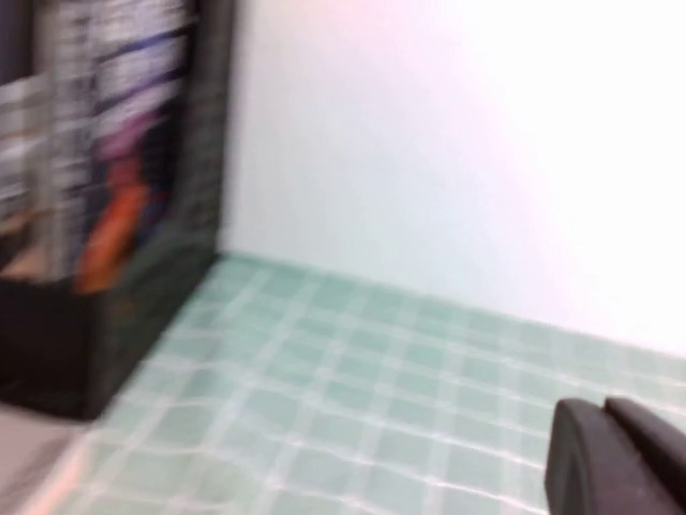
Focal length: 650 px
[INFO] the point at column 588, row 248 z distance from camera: 0.528 metres.
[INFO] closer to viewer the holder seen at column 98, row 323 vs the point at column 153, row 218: The holder seen at column 98, row 323.
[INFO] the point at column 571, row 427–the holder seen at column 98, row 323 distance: 0.285 metres.
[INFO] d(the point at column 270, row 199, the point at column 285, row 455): 0.260 metres.
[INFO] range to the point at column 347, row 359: 0.459 metres.
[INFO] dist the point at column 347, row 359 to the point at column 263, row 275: 0.121 metres.
